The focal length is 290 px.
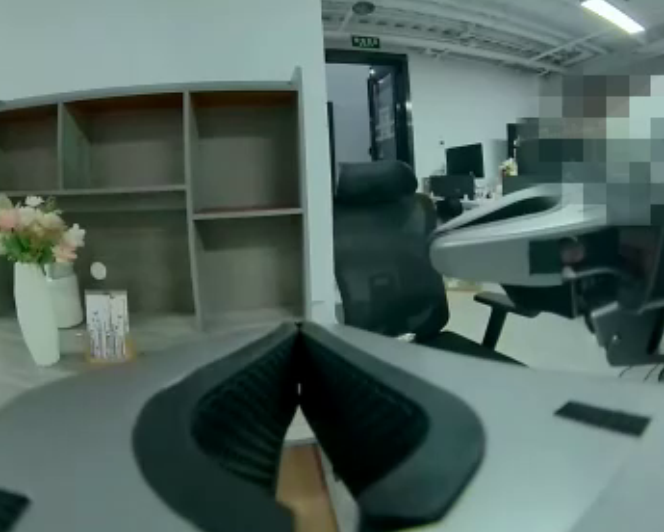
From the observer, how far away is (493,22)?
85.99 inches

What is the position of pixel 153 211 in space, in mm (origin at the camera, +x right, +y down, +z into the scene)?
(-449, -118, 640)

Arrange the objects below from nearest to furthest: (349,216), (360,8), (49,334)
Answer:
(49,334), (349,216), (360,8)

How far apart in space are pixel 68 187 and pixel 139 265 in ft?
0.87

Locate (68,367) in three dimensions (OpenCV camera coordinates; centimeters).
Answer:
(-49.0, 23.3, 44.6)

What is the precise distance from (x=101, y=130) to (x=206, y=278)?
1.563 feet

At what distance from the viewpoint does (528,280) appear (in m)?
0.15

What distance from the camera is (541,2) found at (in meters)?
1.86

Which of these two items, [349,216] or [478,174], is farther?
[478,174]

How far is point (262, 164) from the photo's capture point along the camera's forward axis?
67.7cm

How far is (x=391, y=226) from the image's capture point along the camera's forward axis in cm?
111.5

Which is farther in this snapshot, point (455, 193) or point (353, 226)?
point (455, 193)

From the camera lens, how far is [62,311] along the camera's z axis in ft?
1.80

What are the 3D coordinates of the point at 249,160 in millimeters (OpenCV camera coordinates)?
(-205, -255, 665)

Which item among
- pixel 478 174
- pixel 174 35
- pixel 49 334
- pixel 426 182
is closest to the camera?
pixel 49 334

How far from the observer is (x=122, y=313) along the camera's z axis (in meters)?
0.49

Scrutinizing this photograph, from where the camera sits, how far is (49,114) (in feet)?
1.46

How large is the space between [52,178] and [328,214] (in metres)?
0.75

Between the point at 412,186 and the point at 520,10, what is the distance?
299.0 centimetres

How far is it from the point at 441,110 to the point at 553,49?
1969mm

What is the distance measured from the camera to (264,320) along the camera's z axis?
72.3cm

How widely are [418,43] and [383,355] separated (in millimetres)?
3719

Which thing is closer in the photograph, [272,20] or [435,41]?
[272,20]
